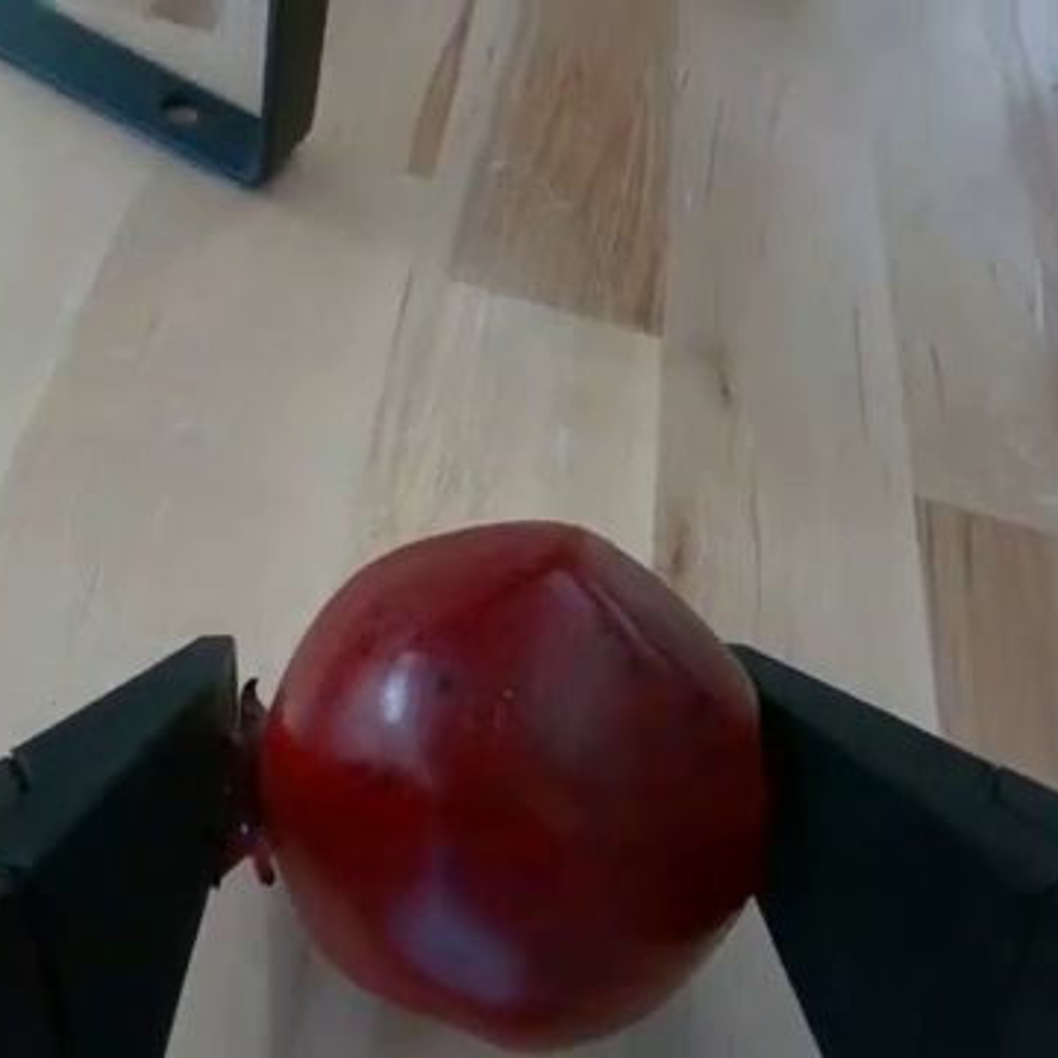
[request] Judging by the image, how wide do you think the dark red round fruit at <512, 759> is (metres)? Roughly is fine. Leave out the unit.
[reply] 0.04
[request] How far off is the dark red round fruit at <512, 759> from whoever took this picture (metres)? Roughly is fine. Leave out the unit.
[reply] 0.07
